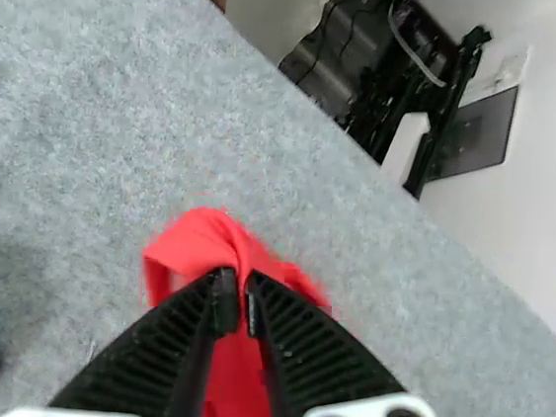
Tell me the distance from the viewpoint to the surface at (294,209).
37.2 cm
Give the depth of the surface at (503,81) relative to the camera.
96.7 cm
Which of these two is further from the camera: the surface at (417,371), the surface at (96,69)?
The surface at (417,371)
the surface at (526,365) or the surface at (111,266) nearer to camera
The surface at (111,266)
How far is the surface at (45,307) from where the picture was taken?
27.6 cm
